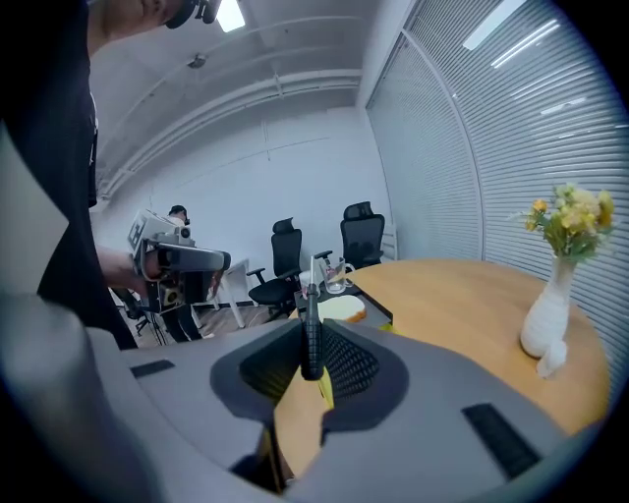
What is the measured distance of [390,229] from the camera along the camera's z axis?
5.412ft

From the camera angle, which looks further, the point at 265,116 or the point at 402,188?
the point at 265,116

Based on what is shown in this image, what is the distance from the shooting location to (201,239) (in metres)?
1.968

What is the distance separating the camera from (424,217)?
1089 millimetres

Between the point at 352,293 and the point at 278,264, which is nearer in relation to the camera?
the point at 352,293

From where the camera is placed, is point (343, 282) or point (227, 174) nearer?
point (343, 282)

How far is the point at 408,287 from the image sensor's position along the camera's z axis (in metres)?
0.521

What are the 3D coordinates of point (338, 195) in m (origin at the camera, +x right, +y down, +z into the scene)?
(0.292, -0.657, 1.814)

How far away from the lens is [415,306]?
0.405 meters

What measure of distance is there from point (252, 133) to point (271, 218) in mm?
1324

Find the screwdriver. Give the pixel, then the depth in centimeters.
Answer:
(310, 335), 9.9 centimeters

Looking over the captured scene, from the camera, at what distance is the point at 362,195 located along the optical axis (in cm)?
178.5

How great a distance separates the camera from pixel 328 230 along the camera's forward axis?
188.8 centimetres

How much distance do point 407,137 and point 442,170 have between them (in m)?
0.494

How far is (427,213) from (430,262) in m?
0.588

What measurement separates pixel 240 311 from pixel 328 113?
3.148 m

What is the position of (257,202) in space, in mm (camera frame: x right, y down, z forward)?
(-774, -602, 1872)

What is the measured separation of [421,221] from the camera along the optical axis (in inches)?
44.78
